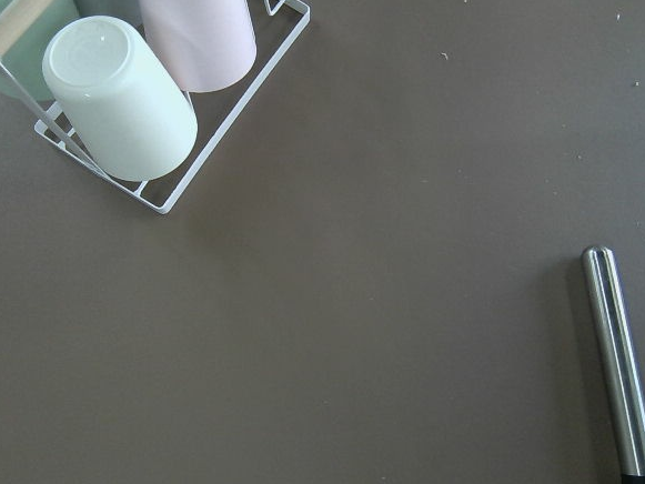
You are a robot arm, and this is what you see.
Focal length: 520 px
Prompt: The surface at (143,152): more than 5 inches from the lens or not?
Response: yes

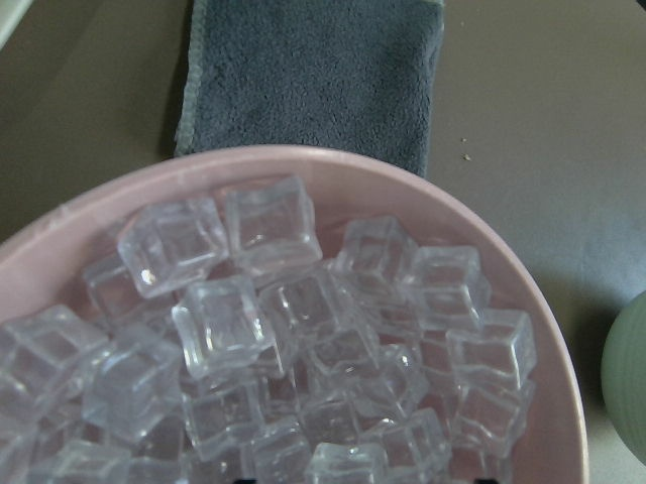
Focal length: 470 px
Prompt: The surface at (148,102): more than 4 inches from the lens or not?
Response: yes

